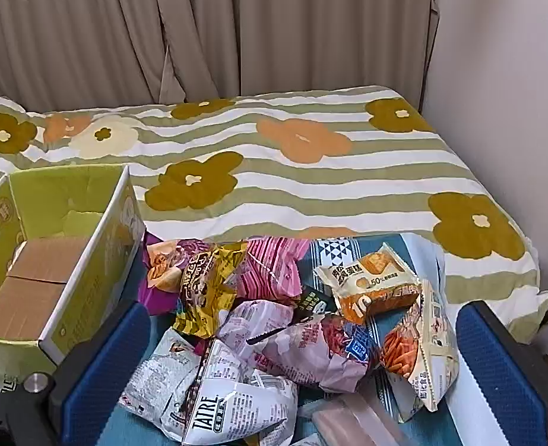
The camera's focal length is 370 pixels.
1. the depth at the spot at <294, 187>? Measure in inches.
Estimated at 36.9 inches.
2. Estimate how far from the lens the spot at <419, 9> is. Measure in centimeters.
Roughly 122.4 centimeters.
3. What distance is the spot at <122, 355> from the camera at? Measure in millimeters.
About 93 millimeters.
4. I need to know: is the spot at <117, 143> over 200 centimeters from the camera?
No
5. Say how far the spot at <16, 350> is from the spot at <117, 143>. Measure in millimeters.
Close to 1019 millimeters.
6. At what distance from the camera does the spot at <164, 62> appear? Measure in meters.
The camera is 1.411 meters from the spot at <164, 62>.
